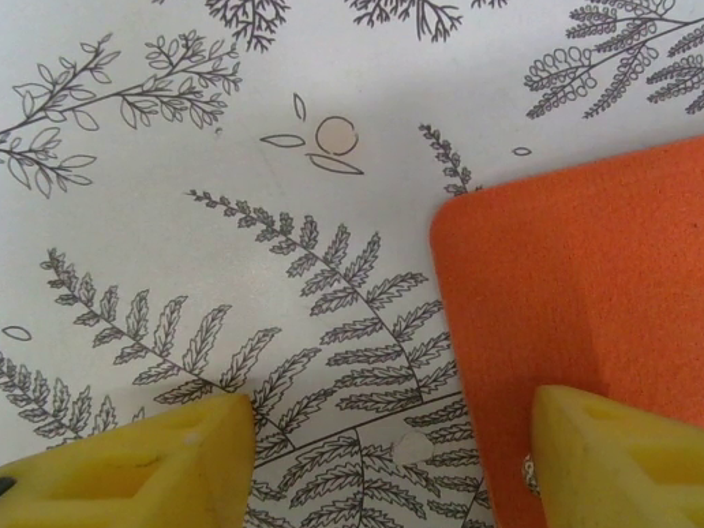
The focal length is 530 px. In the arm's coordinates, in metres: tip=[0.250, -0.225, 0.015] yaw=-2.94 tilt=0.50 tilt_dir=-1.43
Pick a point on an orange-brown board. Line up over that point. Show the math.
Orange-brown board: at (643, 279)
Spot straight below the gripper: (392, 412)
Offset right in the image ~ 0.045 m
Offset up in the image ~ 0.024 m
Image right, in the arm's axes = (cos(yaw), sin(yaw)) = (cos(-2.94), sin(-2.94)) = (-0.980, -0.200)
Image up, in the arm's axes = (-sin(yaw), cos(yaw)) = (0.200, -0.980)
Move = offset right * image right + offset up * image up = 0.045 * (-0.980, -0.200) + 0.024 * (0.200, -0.980) = (-0.039, -0.033) m
Target = tip + move = (0.250, -0.225) + (-0.039, -0.033) = (0.211, -0.258) m
Distance to move = sqrt((-0.039)**2 + (-0.033)**2) = 0.051 m
Lined up already (within 0.02 m)? 0.051 >= 0.02, so no
